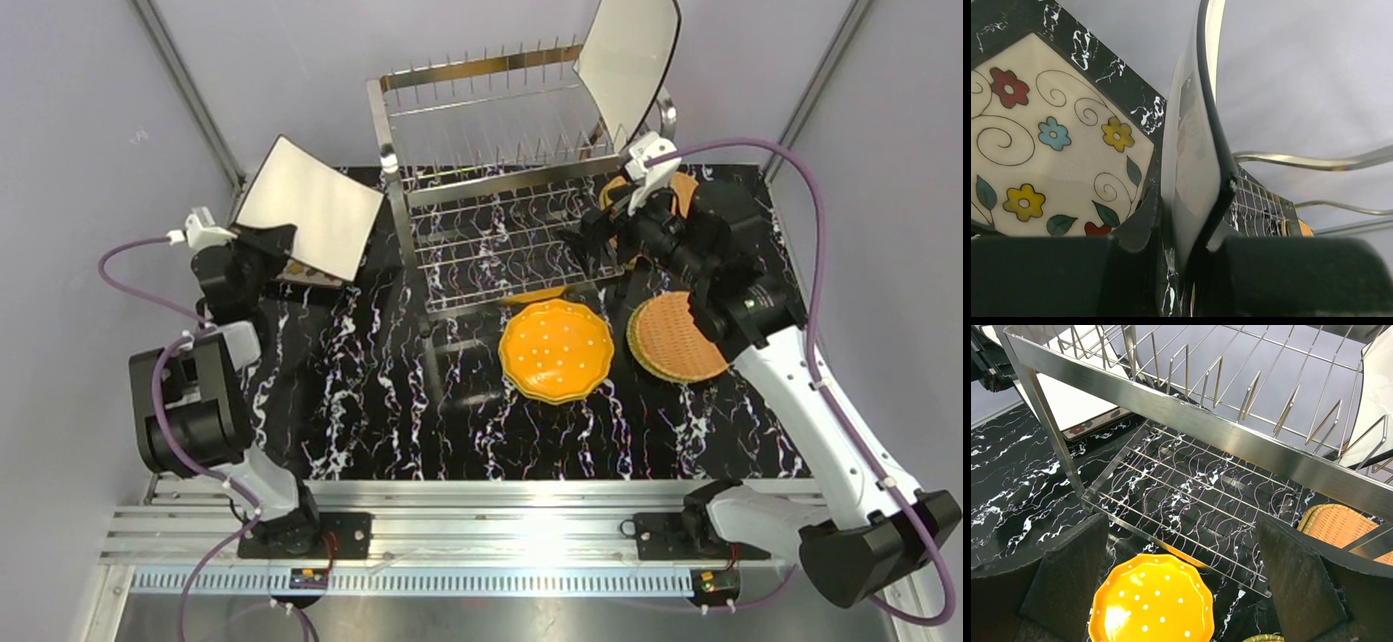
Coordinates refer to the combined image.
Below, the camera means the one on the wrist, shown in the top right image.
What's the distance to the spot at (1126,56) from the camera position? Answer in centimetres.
Roughly 44 centimetres.

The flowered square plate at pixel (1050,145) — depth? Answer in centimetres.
Its depth is about 26 centimetres.

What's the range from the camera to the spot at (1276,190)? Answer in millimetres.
763 millimetres.

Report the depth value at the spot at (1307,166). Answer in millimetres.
Depth: 284 millimetres.

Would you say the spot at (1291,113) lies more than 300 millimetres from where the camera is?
yep

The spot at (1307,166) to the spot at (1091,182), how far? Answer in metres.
Around 0.24 metres.

